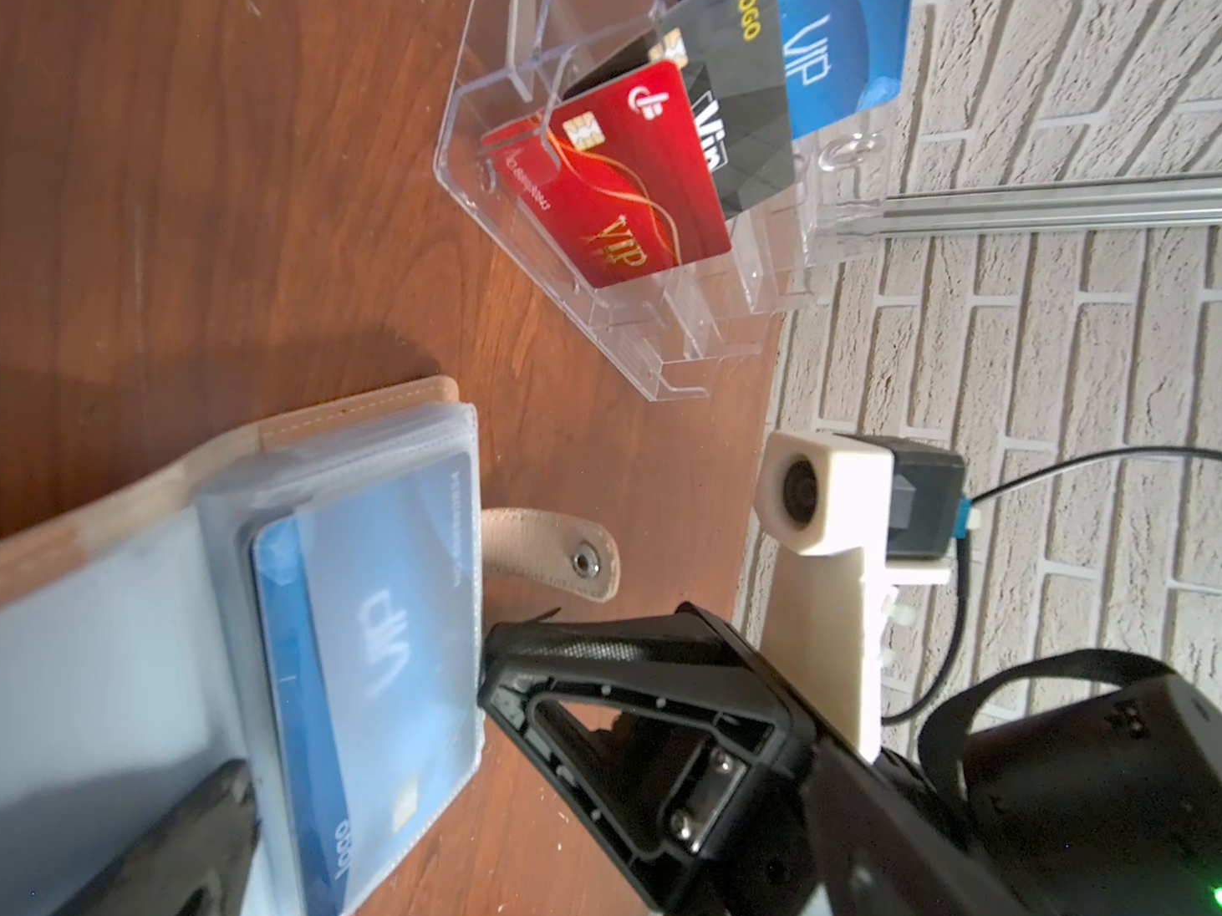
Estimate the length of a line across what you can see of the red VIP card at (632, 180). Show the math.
Physical span ≈ 5.3 cm
Endpoints: (539, 220), (702, 152)
Span in pixels = √((702 − 539)² + (220 − 152)²) = 177 px
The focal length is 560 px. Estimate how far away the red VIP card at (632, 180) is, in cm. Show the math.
Distance from the camera = focal length × physical span ÷ span in pixels = 560 × 5.3 ÷ 177 = 16.8 cm
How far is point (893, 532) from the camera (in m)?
0.165
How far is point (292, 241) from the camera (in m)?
0.115
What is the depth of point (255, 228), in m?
0.108
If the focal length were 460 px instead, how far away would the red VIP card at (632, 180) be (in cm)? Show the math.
Distance from the camera = focal length × physical span ÷ span in pixels = 460 × 5.3 ÷ 177 = 13.8 cm
